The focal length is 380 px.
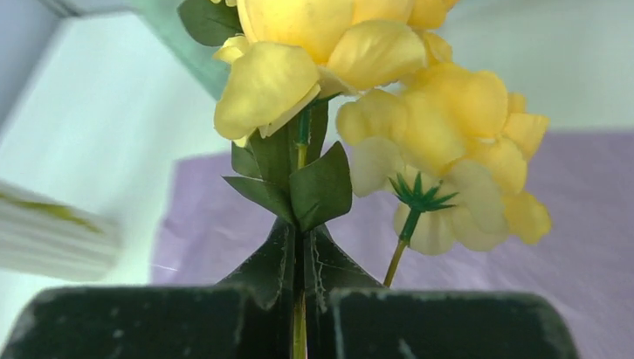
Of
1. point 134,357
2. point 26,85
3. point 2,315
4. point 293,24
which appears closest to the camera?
point 134,357

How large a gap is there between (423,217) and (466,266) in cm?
24.2

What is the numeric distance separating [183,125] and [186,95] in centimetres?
5.1

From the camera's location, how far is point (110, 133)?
1.820 feet

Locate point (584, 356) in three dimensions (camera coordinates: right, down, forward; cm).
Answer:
(19.0, 12.6, 27.4)

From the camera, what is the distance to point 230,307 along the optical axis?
0.032 meters

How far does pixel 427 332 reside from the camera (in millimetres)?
31

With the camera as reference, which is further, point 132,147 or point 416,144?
point 132,147

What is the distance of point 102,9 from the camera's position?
0.708m

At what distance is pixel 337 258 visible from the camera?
0.095 meters

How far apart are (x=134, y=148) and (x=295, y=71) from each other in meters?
0.504

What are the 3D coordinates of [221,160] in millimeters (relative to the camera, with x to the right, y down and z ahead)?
(-117, -23, 456)

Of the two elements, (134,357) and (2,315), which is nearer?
(134,357)

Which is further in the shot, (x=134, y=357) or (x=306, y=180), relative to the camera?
(x=306, y=180)

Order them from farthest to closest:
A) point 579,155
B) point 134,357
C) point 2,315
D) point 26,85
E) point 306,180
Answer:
point 26,85, point 2,315, point 579,155, point 306,180, point 134,357

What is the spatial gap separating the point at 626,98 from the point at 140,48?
2.136 feet

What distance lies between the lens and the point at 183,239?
0.428 m

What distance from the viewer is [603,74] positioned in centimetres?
35.0

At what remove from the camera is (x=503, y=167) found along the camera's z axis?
0.096m

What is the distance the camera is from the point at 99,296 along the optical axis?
0.033m

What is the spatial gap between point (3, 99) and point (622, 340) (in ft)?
3.073

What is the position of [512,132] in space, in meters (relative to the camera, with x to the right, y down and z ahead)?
(0.051, -0.012, 0.100)

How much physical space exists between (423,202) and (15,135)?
2.565 ft
